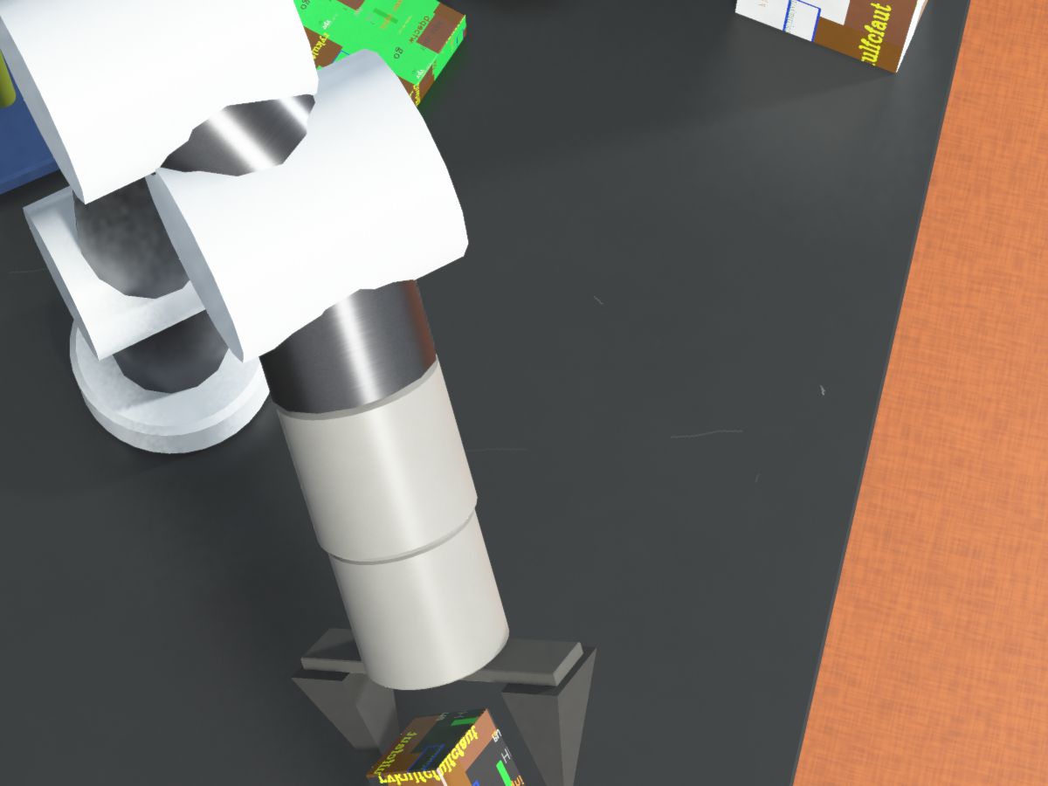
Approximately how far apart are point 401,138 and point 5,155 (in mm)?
616

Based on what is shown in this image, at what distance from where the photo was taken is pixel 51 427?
142.8 centimetres

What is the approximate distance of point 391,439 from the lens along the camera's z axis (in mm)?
956

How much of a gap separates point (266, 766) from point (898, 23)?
550mm

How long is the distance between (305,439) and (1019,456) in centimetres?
139.1

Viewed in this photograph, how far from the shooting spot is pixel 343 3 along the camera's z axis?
4.937 ft

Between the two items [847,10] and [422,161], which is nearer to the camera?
[422,161]

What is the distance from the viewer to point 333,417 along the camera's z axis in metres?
0.951

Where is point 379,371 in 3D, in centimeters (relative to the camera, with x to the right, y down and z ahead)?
(-5.3, -0.8, 94.6)

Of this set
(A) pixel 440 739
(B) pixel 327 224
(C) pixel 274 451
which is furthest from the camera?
(C) pixel 274 451

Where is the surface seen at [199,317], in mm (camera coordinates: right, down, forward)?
(-169, -39, 1333)

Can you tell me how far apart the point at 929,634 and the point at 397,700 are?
918 mm

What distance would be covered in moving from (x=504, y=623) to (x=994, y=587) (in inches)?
49.64

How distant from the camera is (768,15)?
1521 mm

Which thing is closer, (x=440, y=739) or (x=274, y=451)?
(x=440, y=739)

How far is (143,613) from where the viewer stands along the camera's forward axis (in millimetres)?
1388

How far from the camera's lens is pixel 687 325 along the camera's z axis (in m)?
1.456

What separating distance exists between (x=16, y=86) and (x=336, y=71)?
0.604 metres

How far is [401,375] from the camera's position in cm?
95.2

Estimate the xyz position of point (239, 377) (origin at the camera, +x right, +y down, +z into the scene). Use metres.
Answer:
(-0.155, -0.008, 1.403)

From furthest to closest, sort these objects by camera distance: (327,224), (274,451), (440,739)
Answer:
(274,451) → (440,739) → (327,224)

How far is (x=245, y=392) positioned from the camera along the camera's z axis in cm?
140.1
